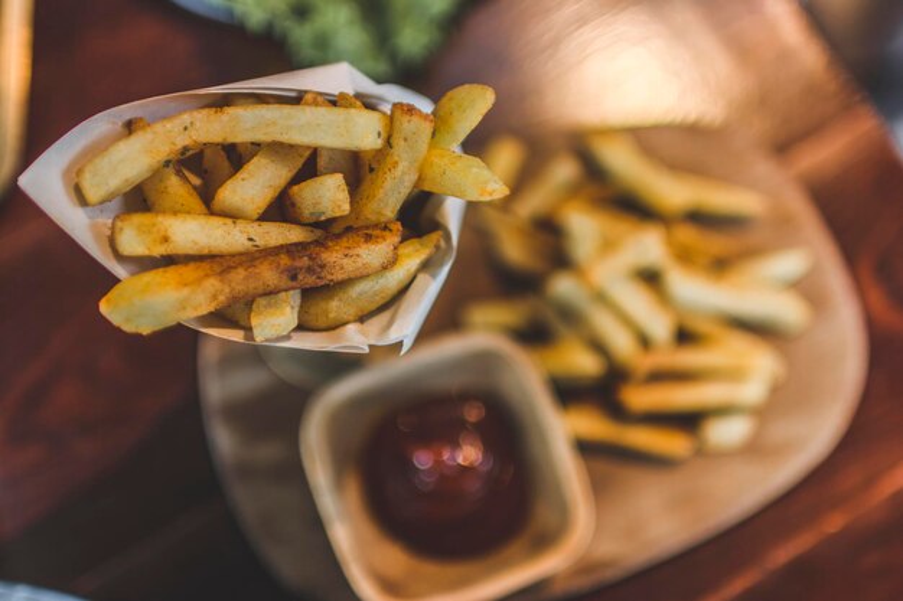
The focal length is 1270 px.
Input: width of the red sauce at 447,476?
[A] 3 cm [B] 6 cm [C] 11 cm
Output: B
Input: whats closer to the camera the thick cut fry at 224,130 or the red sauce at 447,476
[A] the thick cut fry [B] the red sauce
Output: A
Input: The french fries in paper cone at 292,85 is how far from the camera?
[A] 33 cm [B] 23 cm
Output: A
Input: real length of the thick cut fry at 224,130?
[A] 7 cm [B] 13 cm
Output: A
